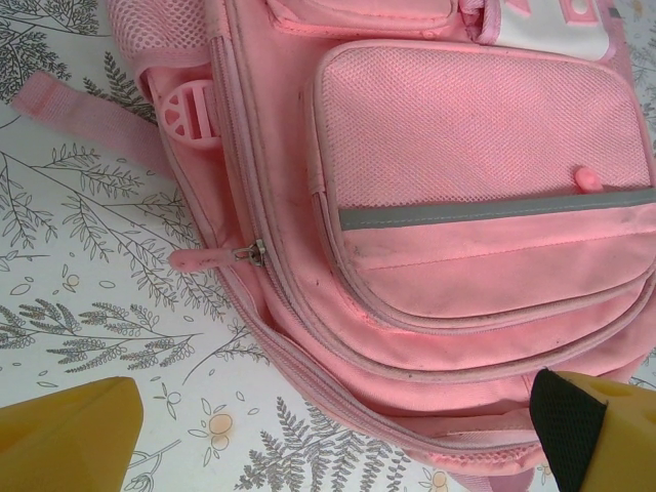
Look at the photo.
Input: Which side of the round pink plastic buckle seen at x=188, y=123 do I put my fingers on to slide it closer to the gripper, left or right, in the camera view?
Output: left
Input: Should a hand pushing the round pink plastic buckle toward the gripper rest on its left side, camera's view?
Output: yes
